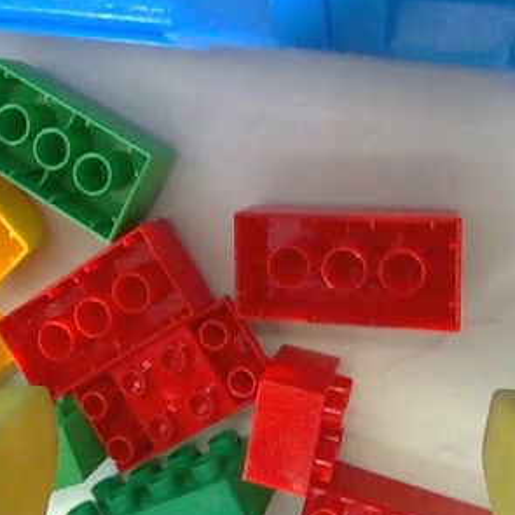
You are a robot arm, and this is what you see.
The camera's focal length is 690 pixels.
If you rotated this photo by 180 degrees, would the red lego near (309, 264) be the higher of the two, compared with the green studded plastic brick near (30, 128)?

yes

If the red lego near (309, 264) were moved to the other side of the green studded plastic brick near (30, 128), which way would it travel in the picture, right or left?

left

Looking at a transparency of this image from the side where it reads correctly, is the green studded plastic brick near (30, 128) to the left or right?

left

